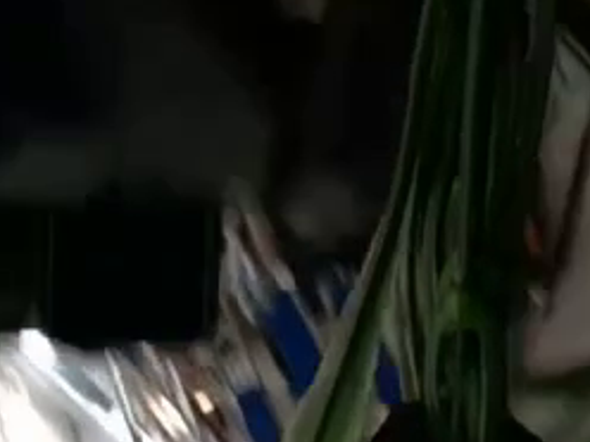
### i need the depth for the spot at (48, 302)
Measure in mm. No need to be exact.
199 mm.

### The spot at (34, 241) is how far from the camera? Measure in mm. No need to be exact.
199 mm.

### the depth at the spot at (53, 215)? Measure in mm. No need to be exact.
199 mm.

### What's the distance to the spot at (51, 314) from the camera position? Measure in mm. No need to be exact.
199 mm.

